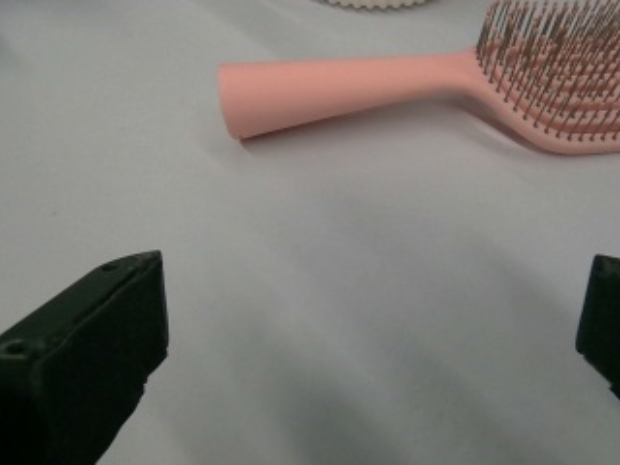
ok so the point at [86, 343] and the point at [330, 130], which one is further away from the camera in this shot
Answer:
point at [330, 130]
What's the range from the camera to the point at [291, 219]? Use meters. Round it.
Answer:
0.16
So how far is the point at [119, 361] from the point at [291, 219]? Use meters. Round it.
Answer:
0.09
